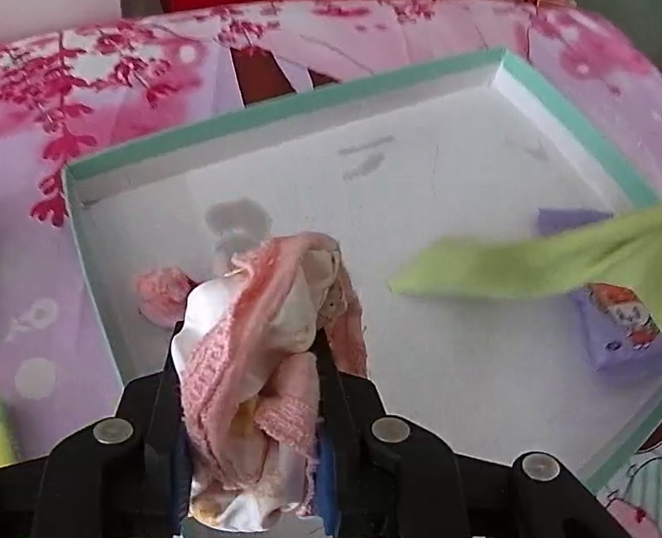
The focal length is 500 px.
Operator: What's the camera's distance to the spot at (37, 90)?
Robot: 256 millimetres
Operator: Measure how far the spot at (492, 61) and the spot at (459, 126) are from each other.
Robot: 64 millimetres
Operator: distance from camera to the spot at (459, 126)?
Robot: 297 millimetres
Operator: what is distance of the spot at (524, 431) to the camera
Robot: 205 millimetres
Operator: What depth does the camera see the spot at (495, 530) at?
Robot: 73 millimetres
